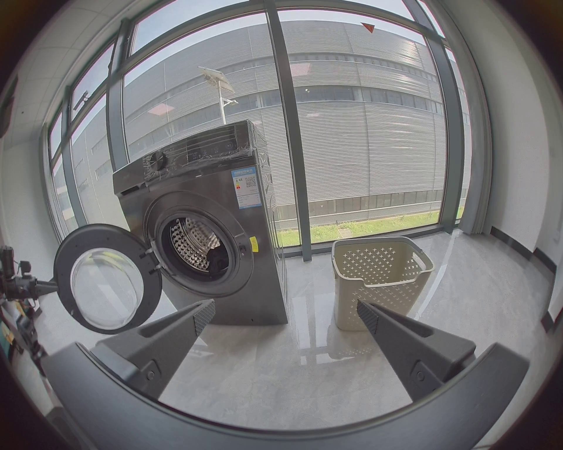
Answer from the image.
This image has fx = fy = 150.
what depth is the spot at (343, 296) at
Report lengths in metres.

0.494

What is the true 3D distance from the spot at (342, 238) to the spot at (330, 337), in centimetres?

78.8

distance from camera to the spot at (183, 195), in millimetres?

414

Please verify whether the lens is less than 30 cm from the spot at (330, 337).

no

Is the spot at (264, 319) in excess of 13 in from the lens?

yes

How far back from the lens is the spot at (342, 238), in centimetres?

119.0

